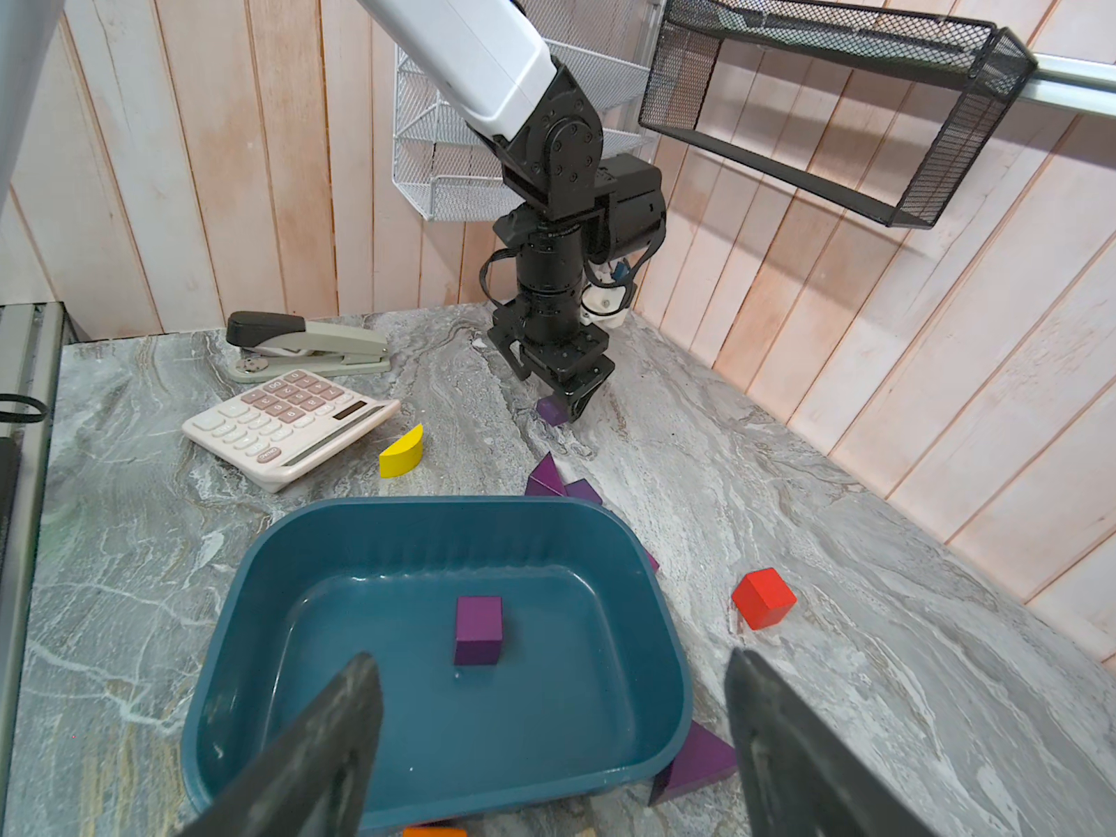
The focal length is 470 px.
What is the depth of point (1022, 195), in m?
0.445
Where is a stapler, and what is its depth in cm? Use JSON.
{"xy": [307, 345], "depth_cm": 48.6}
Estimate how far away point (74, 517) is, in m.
0.334
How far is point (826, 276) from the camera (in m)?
0.600
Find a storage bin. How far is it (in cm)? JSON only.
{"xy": [321, 551], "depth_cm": 31.1}
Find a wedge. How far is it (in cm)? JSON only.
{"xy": [696, 760], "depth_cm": 26.7}
